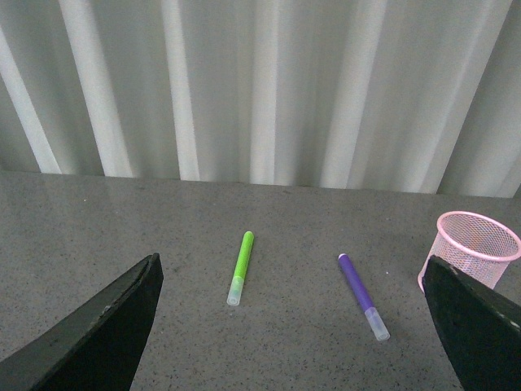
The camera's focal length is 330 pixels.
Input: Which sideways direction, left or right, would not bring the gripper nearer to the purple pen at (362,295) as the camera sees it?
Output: Left
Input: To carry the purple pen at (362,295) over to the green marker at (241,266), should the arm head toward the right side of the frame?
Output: No
